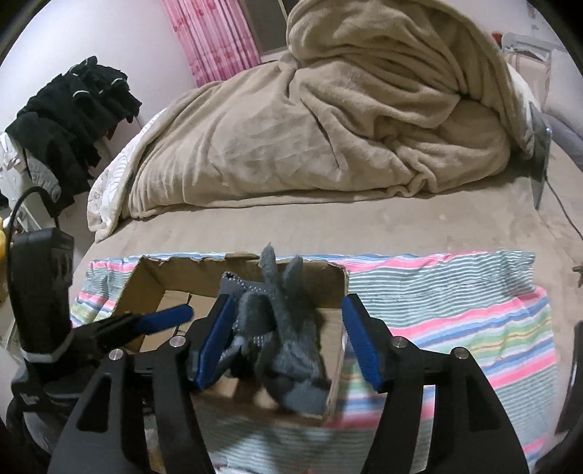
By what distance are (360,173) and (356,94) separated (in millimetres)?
125

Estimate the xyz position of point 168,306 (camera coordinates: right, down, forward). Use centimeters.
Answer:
(-16.2, 9.1, 26.5)

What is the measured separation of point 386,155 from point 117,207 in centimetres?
68.1

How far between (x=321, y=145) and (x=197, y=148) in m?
0.241

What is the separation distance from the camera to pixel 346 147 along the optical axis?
30.6 centimetres

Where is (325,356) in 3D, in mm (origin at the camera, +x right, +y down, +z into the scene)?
(34, 106, 182)

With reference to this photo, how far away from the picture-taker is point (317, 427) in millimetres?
138

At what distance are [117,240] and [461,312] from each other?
0.747 m

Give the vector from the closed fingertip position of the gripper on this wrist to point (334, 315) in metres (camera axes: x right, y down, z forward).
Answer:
(0.044, 0.038, 0.077)

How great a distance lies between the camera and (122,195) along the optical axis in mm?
507

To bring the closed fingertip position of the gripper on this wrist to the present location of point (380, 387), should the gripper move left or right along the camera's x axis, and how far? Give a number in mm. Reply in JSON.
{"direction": "right", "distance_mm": 30}

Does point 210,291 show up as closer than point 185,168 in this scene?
Yes

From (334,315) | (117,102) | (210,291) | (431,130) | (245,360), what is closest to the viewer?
(245,360)

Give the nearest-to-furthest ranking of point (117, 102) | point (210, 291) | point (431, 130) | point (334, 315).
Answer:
point (334, 315) → point (210, 291) → point (431, 130) → point (117, 102)

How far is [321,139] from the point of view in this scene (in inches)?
12.75

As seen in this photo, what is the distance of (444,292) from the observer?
0.192 metres

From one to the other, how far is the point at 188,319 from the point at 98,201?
2.466 feet

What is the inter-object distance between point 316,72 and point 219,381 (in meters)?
0.459

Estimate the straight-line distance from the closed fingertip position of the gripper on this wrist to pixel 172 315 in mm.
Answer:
124

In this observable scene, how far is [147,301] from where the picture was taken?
0.252 m

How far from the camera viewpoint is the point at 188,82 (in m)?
2.130

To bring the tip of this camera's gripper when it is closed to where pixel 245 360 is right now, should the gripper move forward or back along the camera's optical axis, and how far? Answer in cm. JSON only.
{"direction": "forward", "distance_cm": 4.5}

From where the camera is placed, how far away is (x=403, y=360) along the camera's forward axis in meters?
0.063

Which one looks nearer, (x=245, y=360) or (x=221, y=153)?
(x=245, y=360)

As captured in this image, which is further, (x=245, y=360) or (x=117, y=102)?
(x=117, y=102)

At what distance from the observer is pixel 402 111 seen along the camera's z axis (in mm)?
262

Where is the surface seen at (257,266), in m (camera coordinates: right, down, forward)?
(-0.028, 0.024, 0.197)
